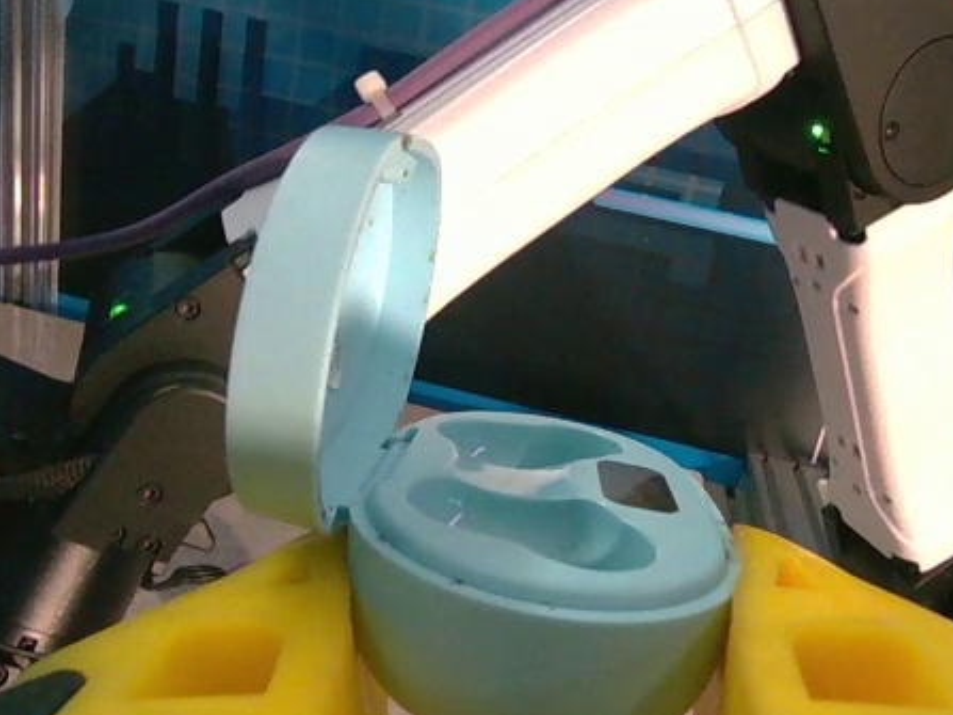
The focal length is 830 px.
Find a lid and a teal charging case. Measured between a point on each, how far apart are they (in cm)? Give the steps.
Lid: at (308, 393), depth: about 6.6 cm
Teal charging case: at (544, 568), depth: about 6.8 cm
Offset in the image plane: about 2.4 cm
Depth offset = 6.8 - 6.6 = 0.2 cm
Straight-line distance = sqrt(offset in the image plane^2 + depth offset^2) = sqrt(2.4^2 + 0.2^2) = 2.4 cm
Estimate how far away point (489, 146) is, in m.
0.241
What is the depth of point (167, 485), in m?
0.220
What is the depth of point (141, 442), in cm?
21.3
